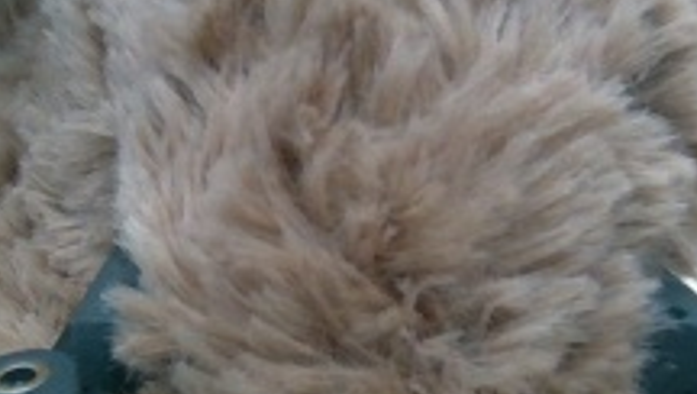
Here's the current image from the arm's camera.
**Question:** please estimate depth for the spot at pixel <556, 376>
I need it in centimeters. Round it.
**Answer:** Roughly 7 centimeters.

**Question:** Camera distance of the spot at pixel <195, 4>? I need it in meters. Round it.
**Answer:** Roughly 0.08 meters.

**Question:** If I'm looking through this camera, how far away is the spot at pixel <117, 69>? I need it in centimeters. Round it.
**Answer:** Roughly 8 centimeters.

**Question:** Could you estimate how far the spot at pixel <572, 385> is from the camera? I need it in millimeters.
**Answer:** Roughly 72 millimeters.

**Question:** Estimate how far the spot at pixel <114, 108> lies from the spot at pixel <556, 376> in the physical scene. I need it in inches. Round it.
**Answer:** Roughly 2 inches.

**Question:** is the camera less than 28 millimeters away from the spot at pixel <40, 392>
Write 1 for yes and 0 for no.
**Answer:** 0

